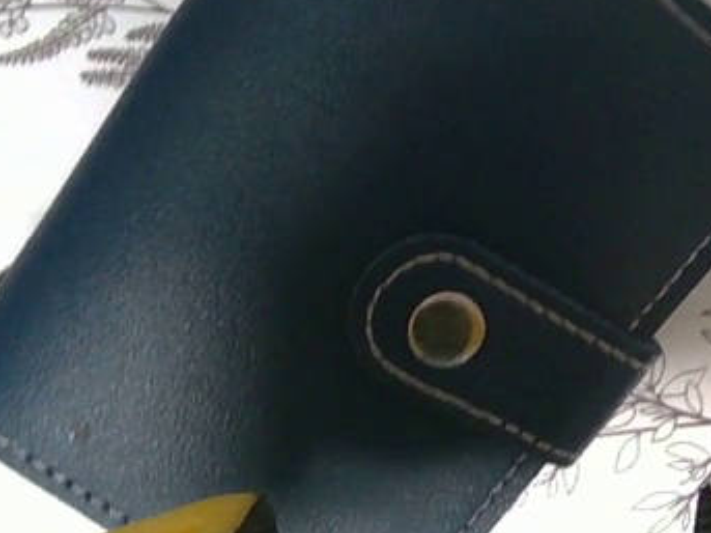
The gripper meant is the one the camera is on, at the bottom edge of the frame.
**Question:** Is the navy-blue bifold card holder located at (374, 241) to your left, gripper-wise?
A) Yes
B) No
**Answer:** A

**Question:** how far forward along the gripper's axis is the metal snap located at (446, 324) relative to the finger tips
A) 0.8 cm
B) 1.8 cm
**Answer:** B

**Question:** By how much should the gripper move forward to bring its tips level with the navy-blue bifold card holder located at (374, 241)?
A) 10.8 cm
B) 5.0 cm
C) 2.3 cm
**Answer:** C

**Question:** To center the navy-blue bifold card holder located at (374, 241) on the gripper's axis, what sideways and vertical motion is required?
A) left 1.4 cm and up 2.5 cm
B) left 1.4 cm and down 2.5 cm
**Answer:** A

